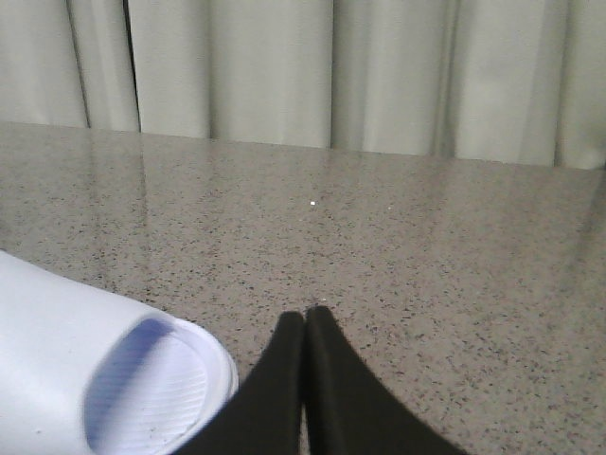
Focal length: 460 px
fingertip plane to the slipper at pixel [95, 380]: 4.0 cm
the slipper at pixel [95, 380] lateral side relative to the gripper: Left
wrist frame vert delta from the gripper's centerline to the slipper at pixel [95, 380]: Down: 4.3 cm
